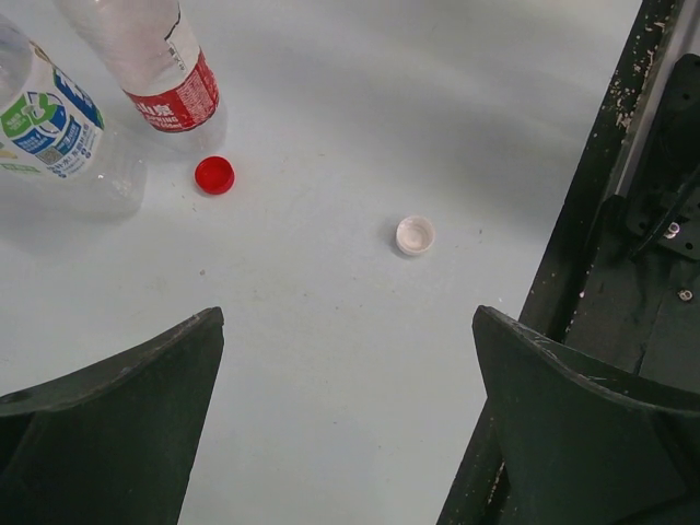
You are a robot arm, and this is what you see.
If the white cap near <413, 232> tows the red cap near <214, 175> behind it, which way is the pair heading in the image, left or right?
Right
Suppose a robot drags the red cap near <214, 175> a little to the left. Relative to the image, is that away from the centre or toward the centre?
Away from the centre
